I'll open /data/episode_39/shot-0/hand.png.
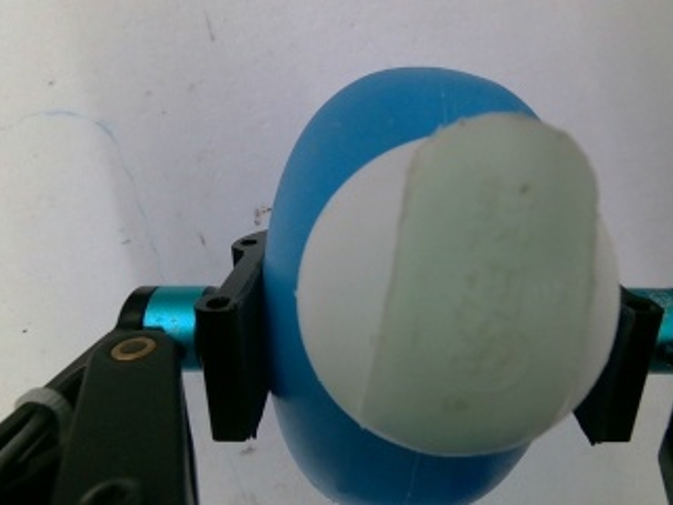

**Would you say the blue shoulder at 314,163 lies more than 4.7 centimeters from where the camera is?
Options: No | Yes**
Yes

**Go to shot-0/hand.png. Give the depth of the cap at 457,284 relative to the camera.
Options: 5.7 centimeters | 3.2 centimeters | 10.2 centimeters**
5.7 centimeters

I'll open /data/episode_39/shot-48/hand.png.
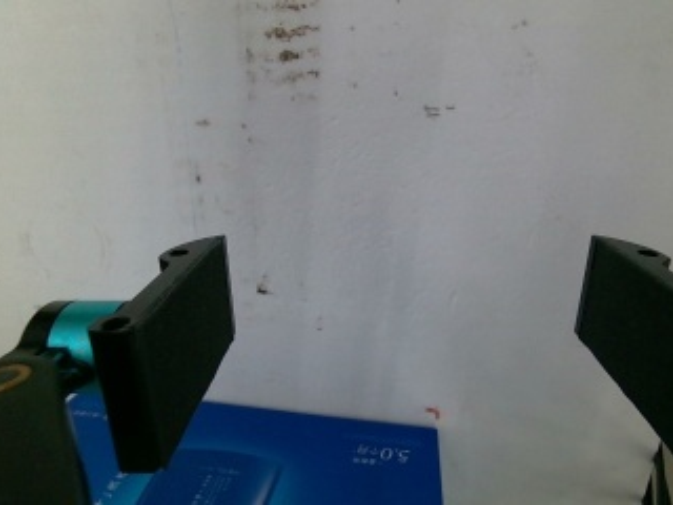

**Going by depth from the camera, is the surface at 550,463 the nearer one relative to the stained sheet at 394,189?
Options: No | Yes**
No

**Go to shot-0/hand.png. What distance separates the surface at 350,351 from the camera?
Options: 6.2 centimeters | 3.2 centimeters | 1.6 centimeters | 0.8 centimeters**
6.2 centimeters

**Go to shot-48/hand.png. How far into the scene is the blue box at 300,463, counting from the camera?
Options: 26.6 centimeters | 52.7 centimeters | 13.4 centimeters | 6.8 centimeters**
26.6 centimeters

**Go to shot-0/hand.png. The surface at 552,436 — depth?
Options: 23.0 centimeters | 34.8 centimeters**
23.0 centimeters

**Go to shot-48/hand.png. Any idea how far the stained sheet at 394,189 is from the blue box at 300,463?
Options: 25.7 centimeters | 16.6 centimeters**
16.6 centimeters

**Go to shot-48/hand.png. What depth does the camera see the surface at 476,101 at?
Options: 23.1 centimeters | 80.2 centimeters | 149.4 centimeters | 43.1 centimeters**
23.1 centimeters

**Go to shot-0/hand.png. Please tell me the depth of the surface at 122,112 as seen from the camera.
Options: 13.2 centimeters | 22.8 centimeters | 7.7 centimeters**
22.8 centimeters

